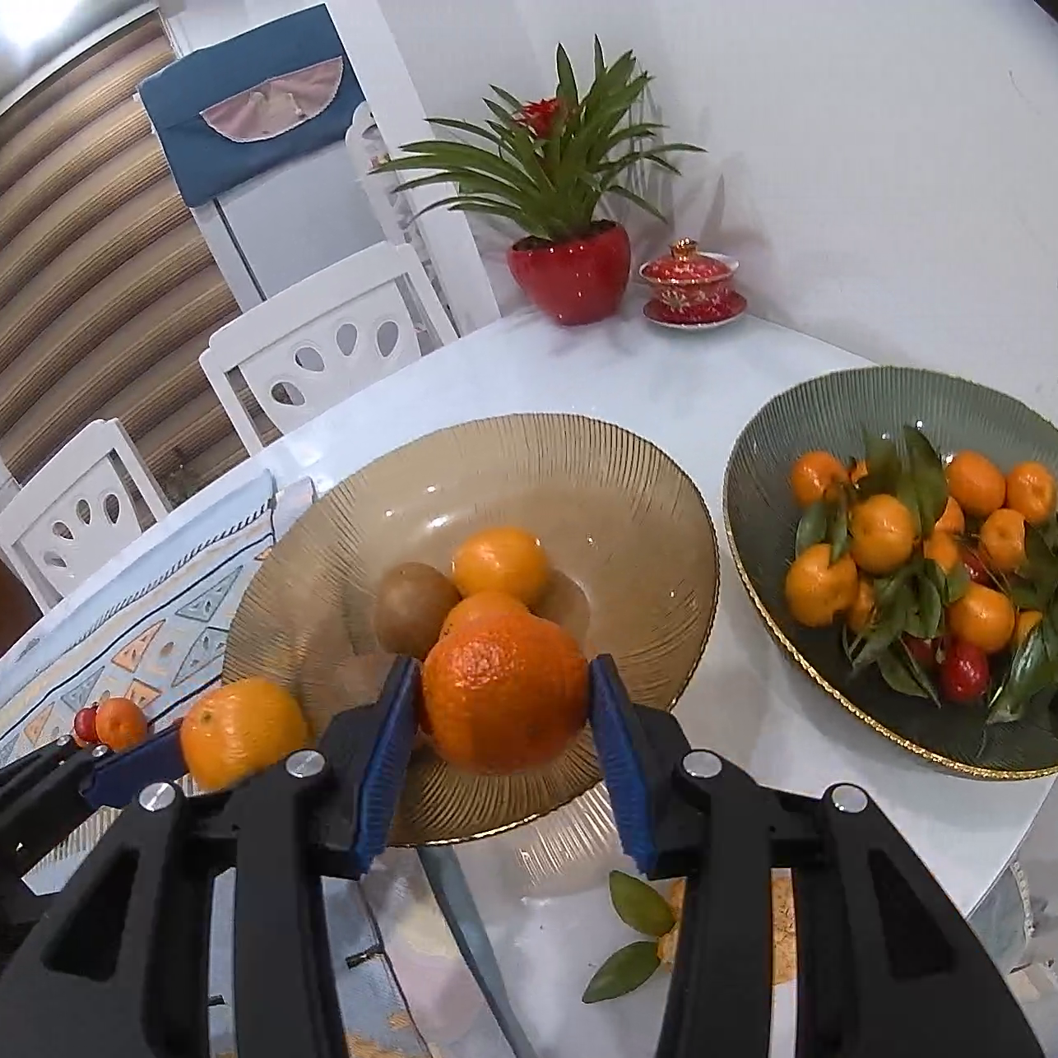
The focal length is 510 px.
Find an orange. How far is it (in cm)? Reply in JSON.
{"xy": [502, 681], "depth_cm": 10.4}
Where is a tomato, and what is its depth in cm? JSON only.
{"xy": [86, 721], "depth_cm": 31.7}
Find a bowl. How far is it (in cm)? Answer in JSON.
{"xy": [822, 414], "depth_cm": 25.9}
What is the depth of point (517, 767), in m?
0.108
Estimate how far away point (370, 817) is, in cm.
7.0
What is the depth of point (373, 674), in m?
0.244
